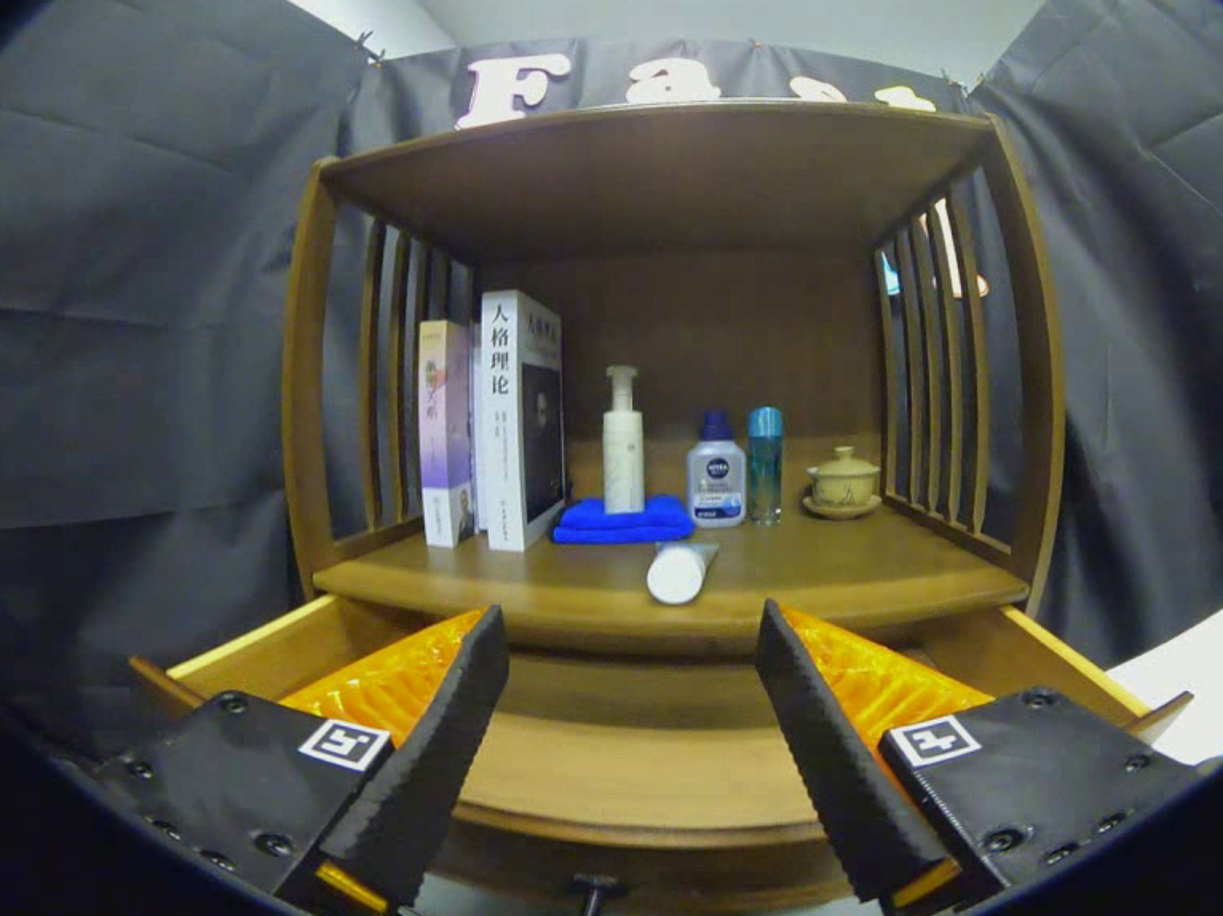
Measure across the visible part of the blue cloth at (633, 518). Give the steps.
Actual span ≈ 12.1 cm
Edge pixels: (559, 521), (688, 517)
Span in the image = √((688 − 559)² + (521 − 517)²) = 129 px
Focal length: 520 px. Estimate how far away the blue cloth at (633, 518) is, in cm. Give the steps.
Depth = focal length × actual span / span in the image = 520 × 12.1 / 129 = 48.8 cm
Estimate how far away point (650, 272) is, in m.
0.643
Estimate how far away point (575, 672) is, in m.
0.369
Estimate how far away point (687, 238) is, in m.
0.575
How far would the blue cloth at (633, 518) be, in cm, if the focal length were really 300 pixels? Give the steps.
Depth = focal length × actual span / span in the image = 300 × 12.1 / 129 = 28.1 cm
